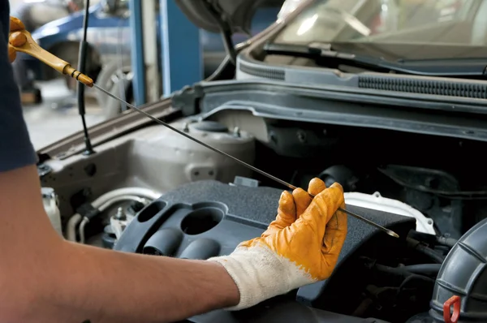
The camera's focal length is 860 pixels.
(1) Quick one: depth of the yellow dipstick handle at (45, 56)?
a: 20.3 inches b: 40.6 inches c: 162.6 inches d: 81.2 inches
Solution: b
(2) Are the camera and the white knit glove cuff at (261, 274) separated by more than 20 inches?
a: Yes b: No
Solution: a
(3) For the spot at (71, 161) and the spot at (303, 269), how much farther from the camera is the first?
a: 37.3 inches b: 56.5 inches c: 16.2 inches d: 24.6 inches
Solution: c
